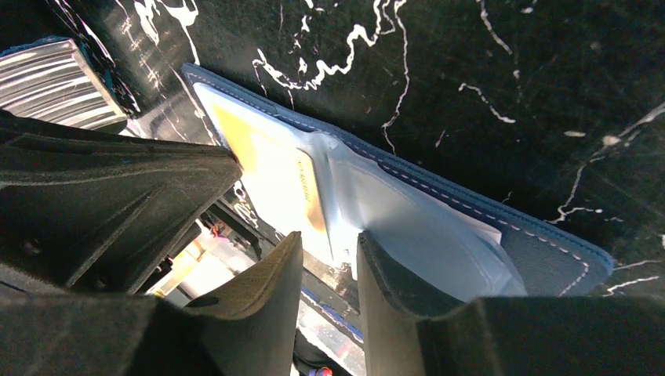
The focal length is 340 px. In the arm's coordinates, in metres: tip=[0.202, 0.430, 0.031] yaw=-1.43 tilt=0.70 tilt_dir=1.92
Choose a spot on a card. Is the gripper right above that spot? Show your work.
Card: at (267, 168)
Spot straight below the gripper: (330, 233)
Gap right in the image: about -0.036 m
Gap up in the image: about 0.016 m
Image right, in the arm's axes = (cos(yaw), sin(yaw)) = (cos(-1.43), sin(-1.43)) = (0.140, -0.990)
Image up, in the arm's axes = (-sin(yaw), cos(yaw)) = (0.990, 0.140)
Move = gap right * image right + gap up * image up = -0.036 * (0.140, -0.990) + 0.016 * (0.990, 0.140) = (0.011, 0.038) m
New position = tip + move = (0.202, 0.430) + (0.011, 0.038) = (0.213, 0.468) m
Length of the move = sqrt(0.011^2 + 0.038^2) = 0.040 m
Lined up (within 0.02 m)? 0.040 >= 0.02, so no
